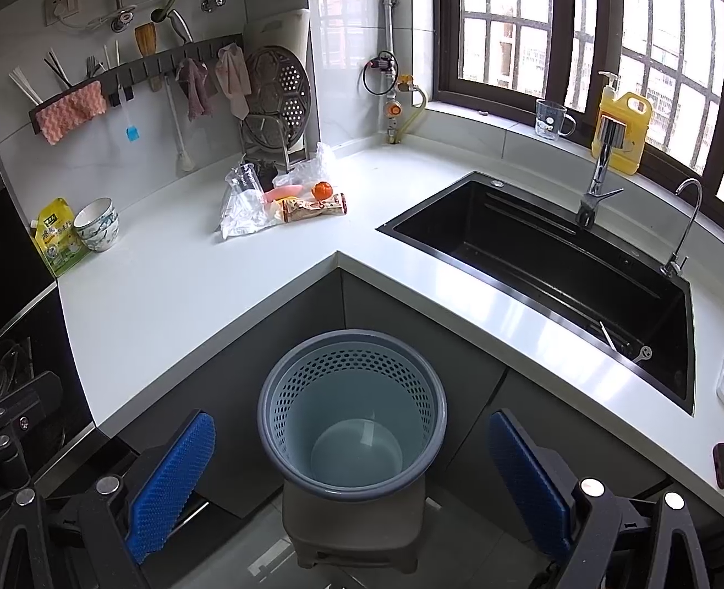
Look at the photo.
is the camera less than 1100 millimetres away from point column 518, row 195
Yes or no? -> yes
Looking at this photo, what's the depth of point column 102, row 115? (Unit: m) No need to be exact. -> 0.58 metres
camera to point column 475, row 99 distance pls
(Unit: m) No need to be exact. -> 0.93 metres
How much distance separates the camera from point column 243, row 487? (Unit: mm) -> 753 millimetres
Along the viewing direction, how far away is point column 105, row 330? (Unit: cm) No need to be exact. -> 47 centimetres
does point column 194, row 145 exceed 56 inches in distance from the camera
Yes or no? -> no
